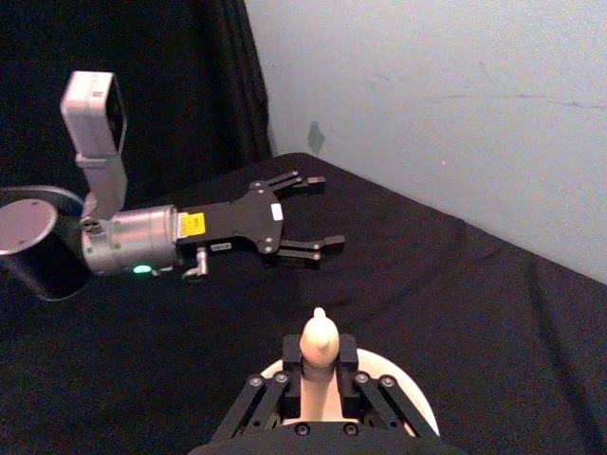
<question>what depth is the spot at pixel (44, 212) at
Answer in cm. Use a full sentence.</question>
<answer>The spot at pixel (44, 212) appears at a camera distance of 30.7cm.</answer>
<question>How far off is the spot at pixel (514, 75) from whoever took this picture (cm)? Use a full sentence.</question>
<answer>The estimated depth of the spot at pixel (514, 75) from the camera is 39.2cm.</answer>
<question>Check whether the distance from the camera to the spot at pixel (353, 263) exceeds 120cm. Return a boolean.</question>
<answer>False</answer>
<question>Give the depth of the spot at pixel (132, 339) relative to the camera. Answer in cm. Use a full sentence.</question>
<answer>The camera is separated from the spot at pixel (132, 339) by 41.3cm.</answer>
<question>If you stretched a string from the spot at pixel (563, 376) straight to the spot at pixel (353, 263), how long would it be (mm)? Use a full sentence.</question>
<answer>The real-world distance between the spot at pixel (563, 376) and the spot at pixel (353, 263) is approximately 243mm.</answer>
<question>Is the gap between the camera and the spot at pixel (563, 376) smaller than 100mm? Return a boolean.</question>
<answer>False</answer>
